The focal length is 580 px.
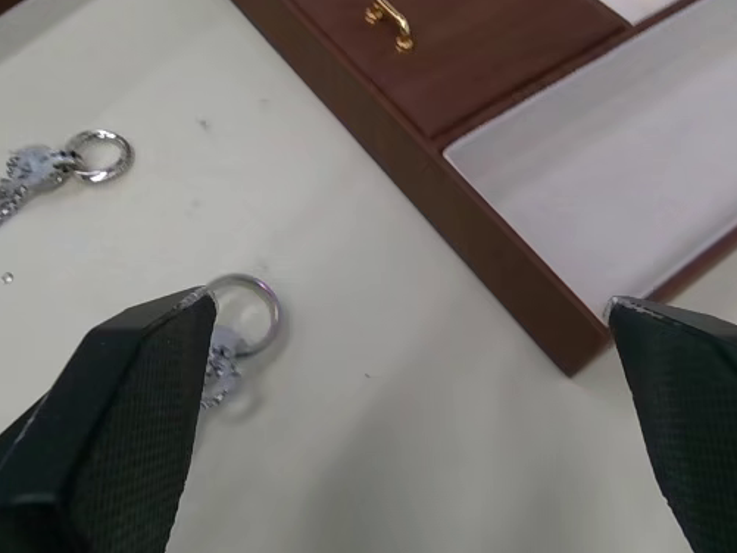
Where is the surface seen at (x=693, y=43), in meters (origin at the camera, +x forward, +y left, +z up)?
(0.190, -0.109, 0.079)

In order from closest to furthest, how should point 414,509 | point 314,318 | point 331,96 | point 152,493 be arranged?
point 152,493, point 414,509, point 314,318, point 331,96

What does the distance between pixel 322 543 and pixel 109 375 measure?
85mm

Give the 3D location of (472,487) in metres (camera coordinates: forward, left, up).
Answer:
(0.137, -0.024, -0.050)

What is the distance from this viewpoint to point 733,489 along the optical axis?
7.0cm

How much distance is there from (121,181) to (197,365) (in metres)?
0.106

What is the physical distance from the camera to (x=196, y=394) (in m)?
0.092

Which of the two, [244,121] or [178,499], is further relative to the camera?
[244,121]

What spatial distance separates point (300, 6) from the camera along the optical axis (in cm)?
17.7

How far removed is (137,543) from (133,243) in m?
0.115

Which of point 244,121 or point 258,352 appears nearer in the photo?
point 258,352

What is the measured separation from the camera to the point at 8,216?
0.171m

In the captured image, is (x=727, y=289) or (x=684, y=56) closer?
(x=727, y=289)

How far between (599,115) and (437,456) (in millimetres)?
116

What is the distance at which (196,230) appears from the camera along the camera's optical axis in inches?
6.71

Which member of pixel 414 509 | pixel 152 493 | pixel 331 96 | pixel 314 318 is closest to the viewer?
pixel 152 493

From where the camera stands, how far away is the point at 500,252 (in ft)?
0.469

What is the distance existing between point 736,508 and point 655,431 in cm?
1.9

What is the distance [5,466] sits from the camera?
0.057 m

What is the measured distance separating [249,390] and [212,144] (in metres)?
0.083

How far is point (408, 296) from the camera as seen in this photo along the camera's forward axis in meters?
0.163

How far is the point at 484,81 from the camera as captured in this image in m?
0.161

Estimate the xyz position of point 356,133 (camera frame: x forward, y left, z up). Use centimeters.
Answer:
(18.1, 0.4, 4.5)
